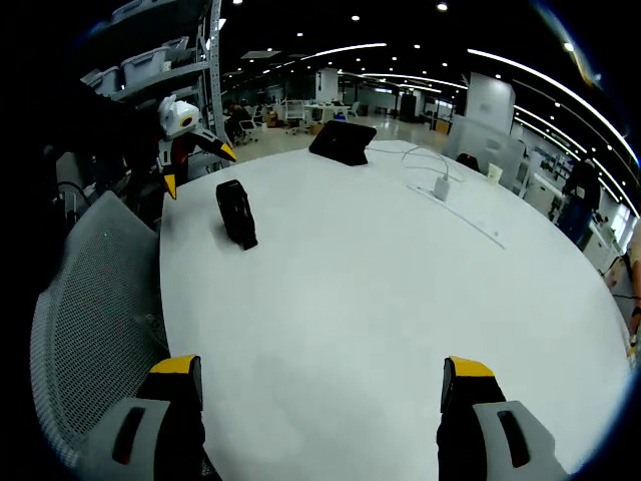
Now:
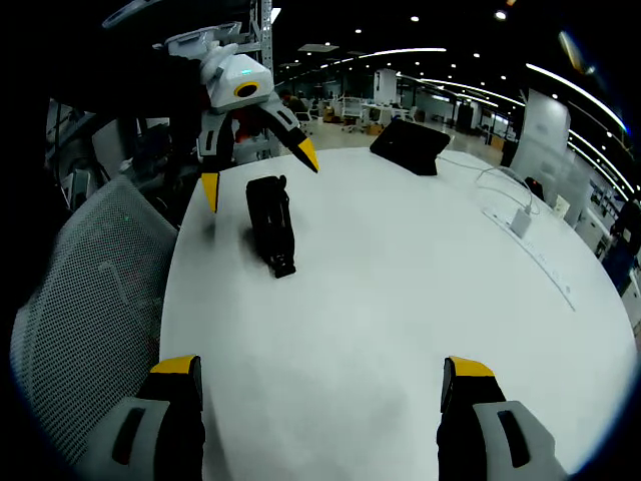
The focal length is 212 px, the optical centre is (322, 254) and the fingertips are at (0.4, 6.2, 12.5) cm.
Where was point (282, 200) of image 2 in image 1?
[243, 195]
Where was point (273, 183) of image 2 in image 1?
[235, 184]
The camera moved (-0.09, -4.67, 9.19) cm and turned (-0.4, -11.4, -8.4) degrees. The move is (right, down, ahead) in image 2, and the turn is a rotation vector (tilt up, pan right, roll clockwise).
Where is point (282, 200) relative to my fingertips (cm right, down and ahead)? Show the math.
Match in image 1: (243, 195)
Lens distortion: too large to triangulate
Depth by eye ≈ 23.5 cm
Right of the camera ≈ -4.6 cm
Down from the camera ≈ -6.1 cm
From the fingertips = (right, down, depth) − fingertips = (-4.6, -6.1, 23.5) − (0.4, 6.2, 12.5) = (-5.0, -12.3, 11.0) cm
Between the fingers? no
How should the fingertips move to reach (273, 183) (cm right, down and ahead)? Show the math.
Match in image 1: (235, 184)
Lens distortion: too large to triangulate
Depth by eye ≈ 23.6 cm
Right of the camera ≈ -5.8 cm
Down from the camera ≈ -8.3 cm
From the fingertips = (right, down, depth) − fingertips = (-5.8, -8.3, 23.6) − (0.4, 6.2, 12.5) = (-6.2, -14.5, 11.1) cm
Between the fingers? no
